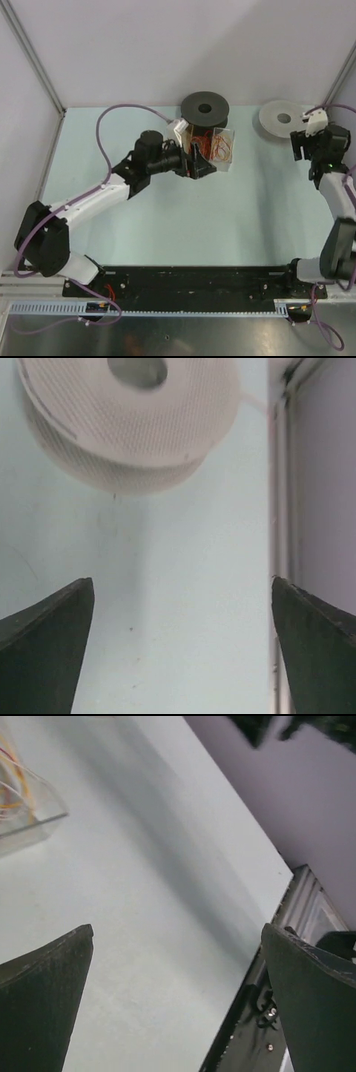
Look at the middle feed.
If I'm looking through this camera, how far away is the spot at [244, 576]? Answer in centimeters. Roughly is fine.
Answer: 37 centimeters
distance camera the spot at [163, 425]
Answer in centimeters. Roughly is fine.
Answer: 30 centimeters
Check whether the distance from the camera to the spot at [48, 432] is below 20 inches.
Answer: Yes
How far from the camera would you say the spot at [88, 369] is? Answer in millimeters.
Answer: 293 millimeters
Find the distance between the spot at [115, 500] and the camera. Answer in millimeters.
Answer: 343 millimeters
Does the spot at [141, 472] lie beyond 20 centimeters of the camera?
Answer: Yes
